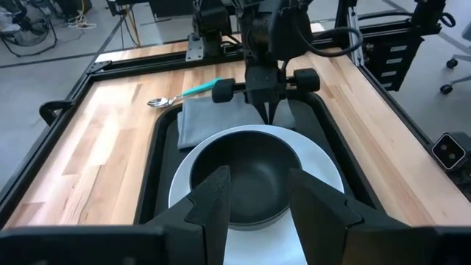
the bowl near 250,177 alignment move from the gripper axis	Right 10mm, down 144mm.
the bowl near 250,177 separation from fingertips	288mm.
